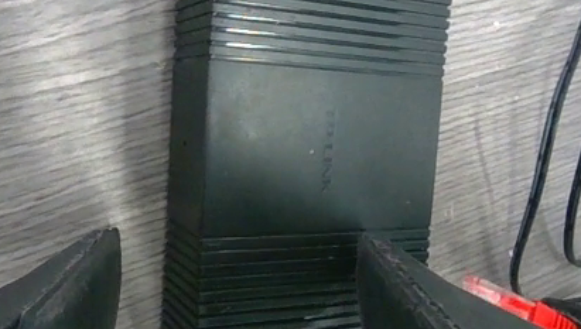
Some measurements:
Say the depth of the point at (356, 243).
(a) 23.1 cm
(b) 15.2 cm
(b)

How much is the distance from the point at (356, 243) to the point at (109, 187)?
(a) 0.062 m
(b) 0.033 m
(a)

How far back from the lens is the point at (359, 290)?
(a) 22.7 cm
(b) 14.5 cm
(b)

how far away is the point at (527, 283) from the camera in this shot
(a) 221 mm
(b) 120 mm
(a)

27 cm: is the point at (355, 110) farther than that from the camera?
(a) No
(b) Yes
(a)

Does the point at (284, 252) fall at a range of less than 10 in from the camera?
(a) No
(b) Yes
(b)

